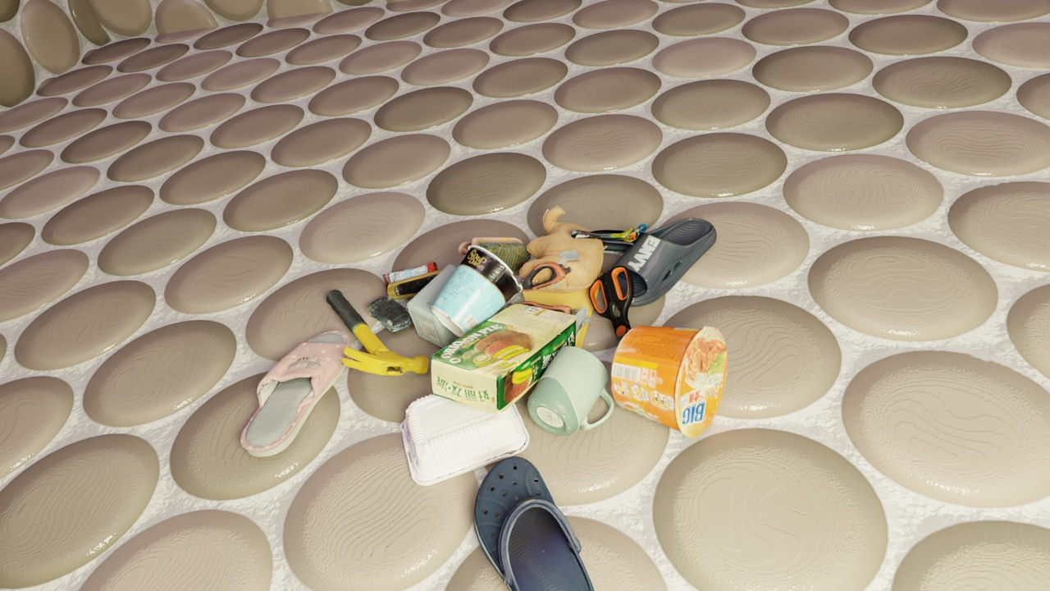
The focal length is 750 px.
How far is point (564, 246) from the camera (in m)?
1.292
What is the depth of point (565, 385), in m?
1.028
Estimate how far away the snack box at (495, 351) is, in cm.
110.5
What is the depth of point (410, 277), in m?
1.395
